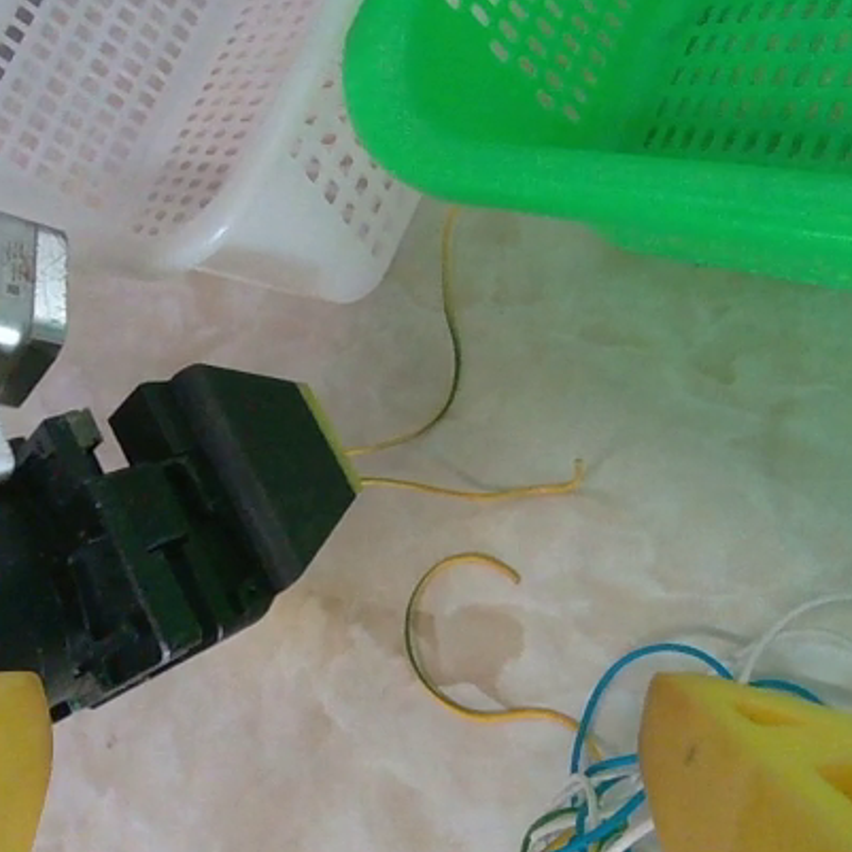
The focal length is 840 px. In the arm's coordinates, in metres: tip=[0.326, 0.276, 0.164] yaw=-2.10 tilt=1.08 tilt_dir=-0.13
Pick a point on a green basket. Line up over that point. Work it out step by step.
Green basket: at (755, 77)
Where the gripper would land: (712, 783)
Offset right in the picture ≈ 0.057 m
Offset up in the picture ≈ 0.197 m
Picture right, in the arm's axes = (cos(yaw), sin(yaw)) = (cos(-2.10), sin(-2.10)) = (-0.505, -0.863)
Picture up, in the arm's axes = (-sin(yaw), cos(yaw)) = (0.863, -0.505)
Move = offset right × picture right + offset up × picture up = 0.057 × (-0.505, -0.863) + 0.197 × (0.863, -0.505) = (0.141, -0.149) m
Goal = tip + move = (0.326, 0.276) + (0.141, -0.149) = (0.467, 0.127) m
Length of the move = √(0.141² + (-0.149)²) = 0.205 m
Lined up before moving (within 0.02 m)? 0.205 ≥ 0.02, so no
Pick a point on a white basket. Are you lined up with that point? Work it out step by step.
White basket: at (137, 94)
Where the gripper would land: (712, 783)
Offset right in the picture ≈ -0.212 m
Offset up in the picture ≈ 0.339 m
Picture right, in the arm's axes = (cos(yaw), sin(yaw)) = (cos(-2.10), sin(-2.10)) = (-0.505, -0.863)
Picture up, in the arm's axes = (-sin(yaw), cos(yaw)) = (0.863, -0.505)
Move = offset right × picture right + offset up × picture up = -0.212 × (-0.505, -0.863) + 0.339 × (0.863, -0.505) = (0.400, 0.012) m
Goal = tip + move = (0.326, 0.276) + (0.400, 0.012) = (0.726, 0.288) m
Length of the move = √(0.400² + 0.012²) = 0.400 m
Lined up (within 0.02 m)? 0.400 ≥ 0.02, so no
